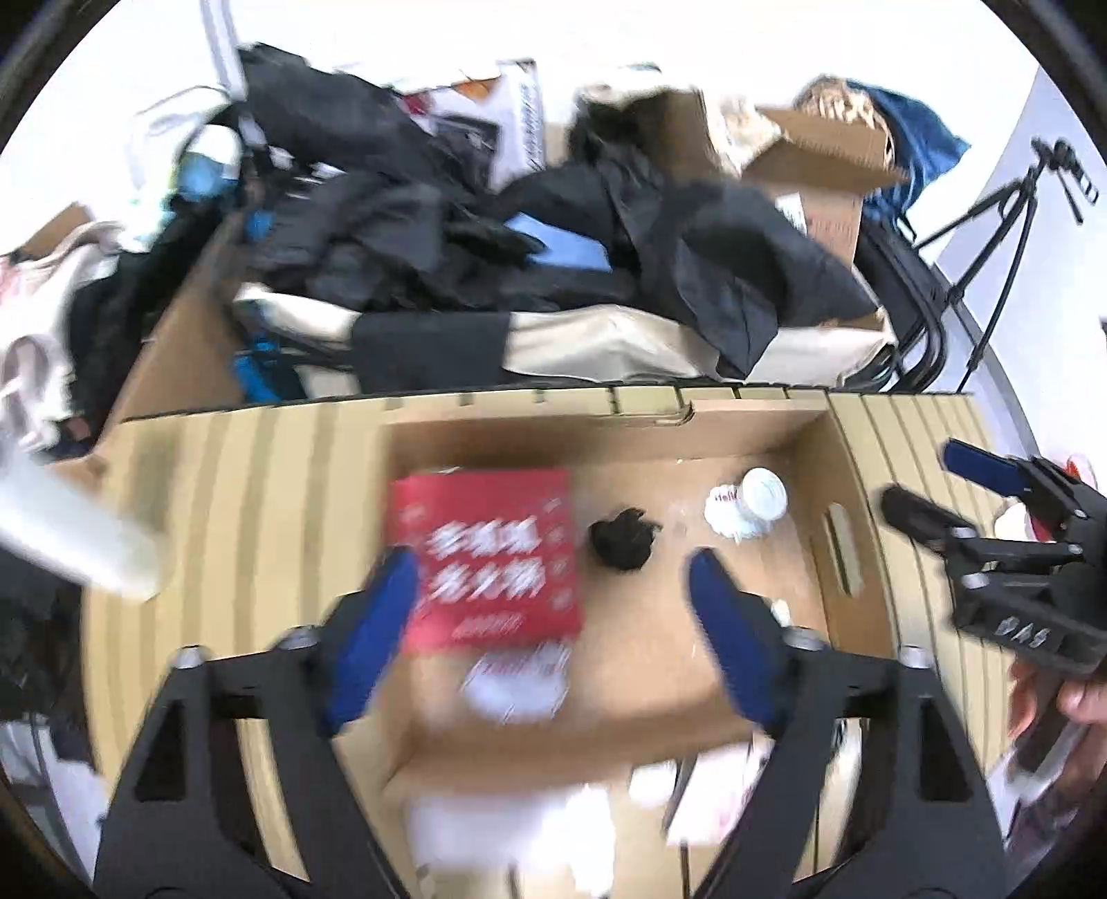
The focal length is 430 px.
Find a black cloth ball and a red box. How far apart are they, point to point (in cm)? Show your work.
Black cloth ball: pixel (621, 538), depth ≈ 25.6 cm
Red box: pixel (495, 554), depth ≈ 23.9 cm
Gap across the image ≈ 7.6 cm
Depth gap = 25.6 - 23.9 = 1.7 cm
Distance = √(gap across the image² + depth gap²) = √(7.6² + 1.7²) = 7.8 cm
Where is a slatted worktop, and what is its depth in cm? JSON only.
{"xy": [229, 498], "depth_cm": 27.0}
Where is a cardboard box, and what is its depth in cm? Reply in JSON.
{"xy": [841, 485], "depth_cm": 25.8}
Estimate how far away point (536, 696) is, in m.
0.231
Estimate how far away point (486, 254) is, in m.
0.396
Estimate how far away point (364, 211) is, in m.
0.342
